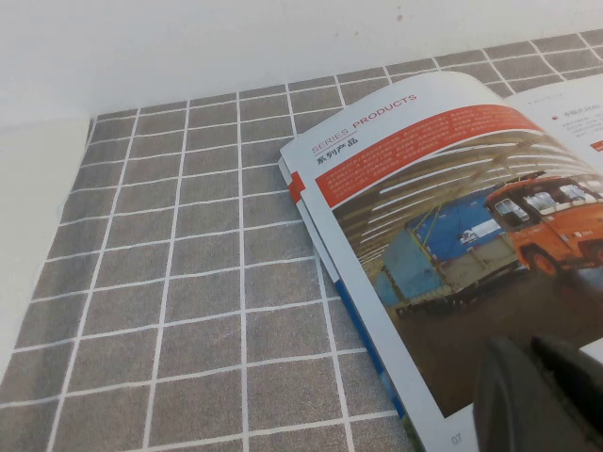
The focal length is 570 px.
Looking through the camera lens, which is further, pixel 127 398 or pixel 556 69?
pixel 556 69

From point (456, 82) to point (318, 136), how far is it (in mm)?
115

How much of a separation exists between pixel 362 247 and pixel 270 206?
4.30 inches

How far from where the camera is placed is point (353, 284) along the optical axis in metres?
0.34

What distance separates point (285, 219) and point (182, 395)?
6.26 inches

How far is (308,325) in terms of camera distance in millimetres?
338

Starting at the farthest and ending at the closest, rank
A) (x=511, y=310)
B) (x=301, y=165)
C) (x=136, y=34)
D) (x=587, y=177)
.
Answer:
(x=136, y=34) → (x=301, y=165) → (x=587, y=177) → (x=511, y=310)

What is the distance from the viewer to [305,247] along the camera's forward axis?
39.6 centimetres

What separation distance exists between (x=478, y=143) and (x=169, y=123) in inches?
12.44

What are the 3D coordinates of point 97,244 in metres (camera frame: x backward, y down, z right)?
(-0.427, 0.008, -0.150)

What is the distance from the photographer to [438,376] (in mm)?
281

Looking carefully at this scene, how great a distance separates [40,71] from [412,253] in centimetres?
42.5

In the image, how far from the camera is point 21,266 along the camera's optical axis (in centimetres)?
41.7

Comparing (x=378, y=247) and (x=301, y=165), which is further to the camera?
(x=301, y=165)

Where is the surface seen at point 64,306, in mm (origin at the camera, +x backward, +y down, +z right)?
(-377, 48, -153)

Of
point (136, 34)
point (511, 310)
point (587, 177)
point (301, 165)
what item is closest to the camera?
point (511, 310)

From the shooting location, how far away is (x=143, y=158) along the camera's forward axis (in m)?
0.52

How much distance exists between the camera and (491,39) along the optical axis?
1.982ft

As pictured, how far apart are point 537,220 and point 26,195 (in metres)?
0.41

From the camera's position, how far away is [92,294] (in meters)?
0.38

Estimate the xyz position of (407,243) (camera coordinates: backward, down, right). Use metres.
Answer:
(-0.340, 0.006, 0.066)

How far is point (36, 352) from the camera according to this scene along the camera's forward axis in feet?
1.14

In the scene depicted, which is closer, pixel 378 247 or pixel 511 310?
pixel 511 310
